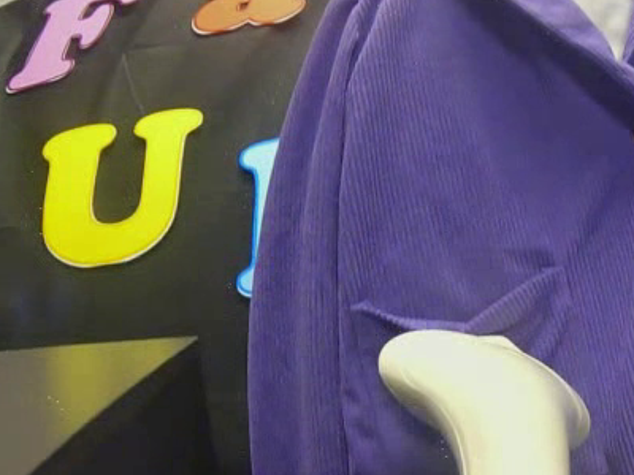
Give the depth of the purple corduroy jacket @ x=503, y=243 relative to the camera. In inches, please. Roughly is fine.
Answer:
11 in.
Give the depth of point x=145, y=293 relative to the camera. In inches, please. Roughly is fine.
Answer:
34 in.
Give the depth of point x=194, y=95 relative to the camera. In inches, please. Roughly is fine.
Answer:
37 in.
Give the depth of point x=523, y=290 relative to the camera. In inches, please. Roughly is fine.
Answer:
10 in.
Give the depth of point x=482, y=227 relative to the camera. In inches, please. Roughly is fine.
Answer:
11 in.
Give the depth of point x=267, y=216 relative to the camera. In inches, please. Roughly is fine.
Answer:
13 in.
